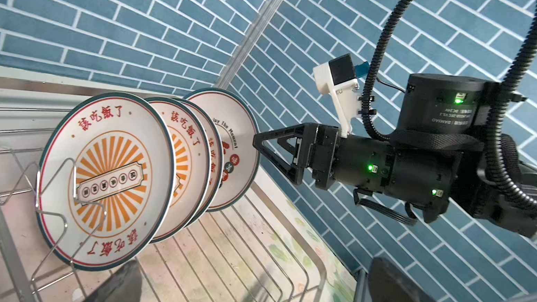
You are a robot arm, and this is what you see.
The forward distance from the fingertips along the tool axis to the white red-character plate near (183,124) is 235 millimeters.
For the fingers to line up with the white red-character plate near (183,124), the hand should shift 94 millimeters left.
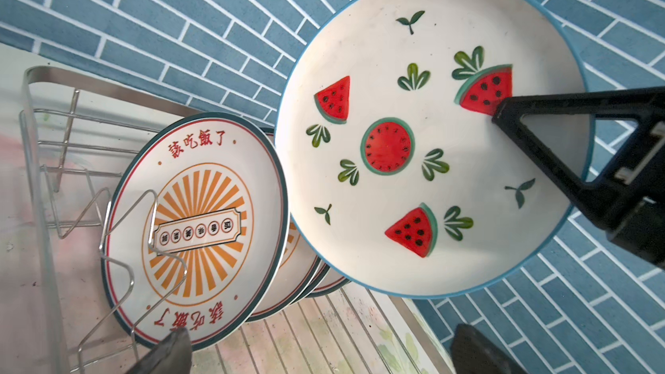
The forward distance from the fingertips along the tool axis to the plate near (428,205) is 103 millimeters.
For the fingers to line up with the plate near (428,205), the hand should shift 80 millimeters right.
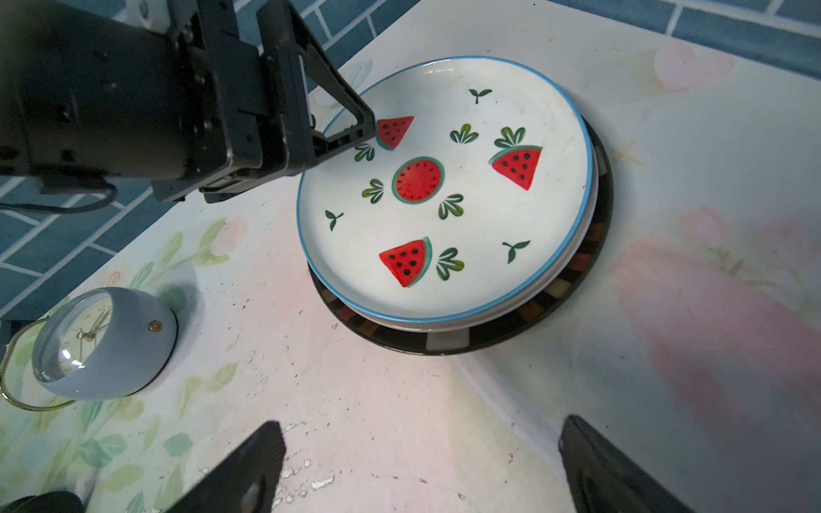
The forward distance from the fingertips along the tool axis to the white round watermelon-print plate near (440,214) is 138 millimeters.
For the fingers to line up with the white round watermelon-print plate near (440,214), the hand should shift 19 millimeters right.
